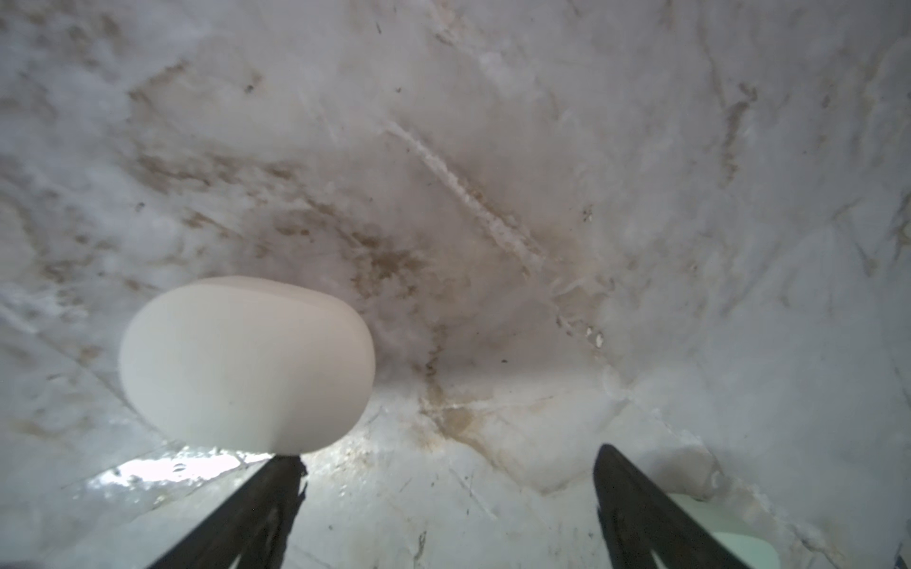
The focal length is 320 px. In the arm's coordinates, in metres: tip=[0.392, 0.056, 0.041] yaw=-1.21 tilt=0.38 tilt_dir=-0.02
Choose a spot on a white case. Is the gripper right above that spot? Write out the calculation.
White case: pixel (247, 365)
Spot straight below the gripper: (435, 418)
Offset right in the image ≈ -0.051 m
Offset up in the image ≈ 0.032 m
Image right, in the arm's axes = (cos(yaw), sin(yaw)) = (cos(-1.21), sin(-1.21)) = (0.353, -0.936)
Image up, in the arm's axes = (-sin(yaw), cos(yaw)) = (0.936, 0.353)
Move = offset right · image right + offset up · image up = -0.051 · (0.353, -0.936) + 0.032 · (0.936, 0.353) = (0.012, 0.059) m
New position = tip + move = (0.392, 0.056) + (0.012, 0.059) = (0.404, 0.115) m
Length of the move = √(0.012² + 0.059²) = 0.060 m
Lined up (within 0.02 m)? 0.060 ≥ 0.02, so no
